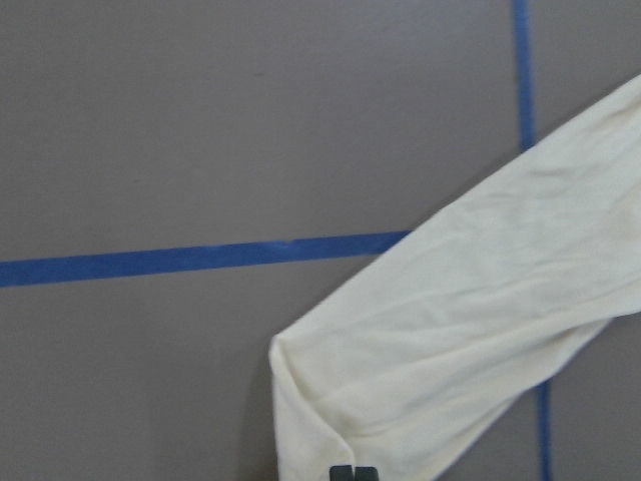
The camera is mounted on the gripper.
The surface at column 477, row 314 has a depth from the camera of 0.233 meters.
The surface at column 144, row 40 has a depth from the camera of 0.197 meters.
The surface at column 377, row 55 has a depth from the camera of 0.227 meters.
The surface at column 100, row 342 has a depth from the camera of 0.187 meters.
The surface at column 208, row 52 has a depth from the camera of 0.204 meters.
